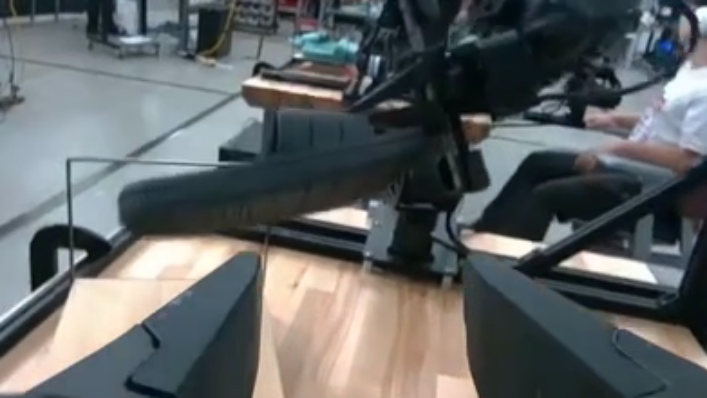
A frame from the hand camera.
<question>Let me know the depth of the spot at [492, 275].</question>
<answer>I'd say 9.5 cm.</answer>
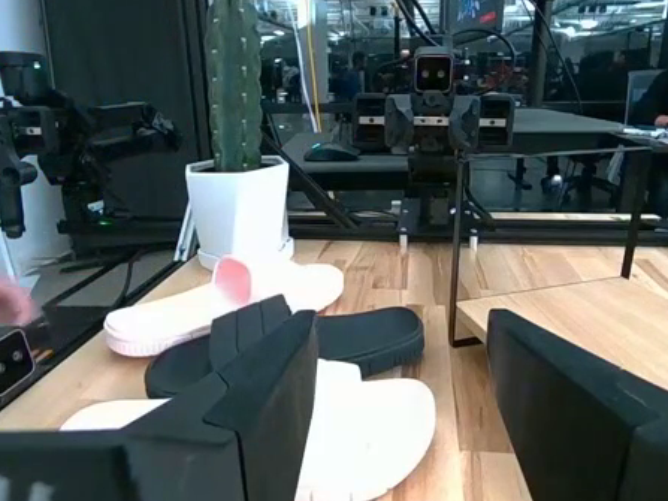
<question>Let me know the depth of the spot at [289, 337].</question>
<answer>I'd say 9.0 cm.</answer>
